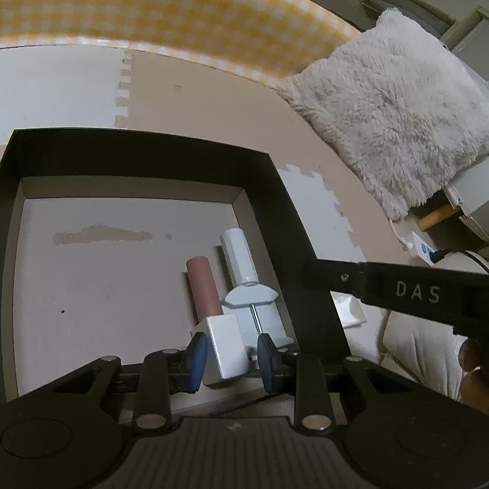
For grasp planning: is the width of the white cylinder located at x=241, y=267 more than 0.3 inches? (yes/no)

Yes

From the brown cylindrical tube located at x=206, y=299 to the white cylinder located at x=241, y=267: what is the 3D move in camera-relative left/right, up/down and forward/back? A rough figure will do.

1 inch to the right, 1 inch up and 1 inch forward

